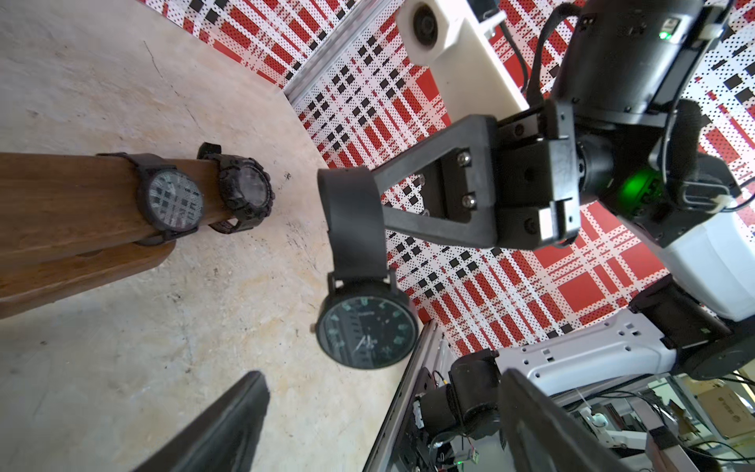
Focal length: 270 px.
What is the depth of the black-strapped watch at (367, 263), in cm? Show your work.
Real size ≈ 7.4 cm
Edge pixels: (367, 168), (367, 369)
Apparent size = 369 - 168 = 201 px
Distance from the camera = focal length × real size / apparent size = 270 × 7.4 / 201 = 9.9 cm
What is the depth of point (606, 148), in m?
0.181
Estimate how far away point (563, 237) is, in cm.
12.7
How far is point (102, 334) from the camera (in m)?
0.183
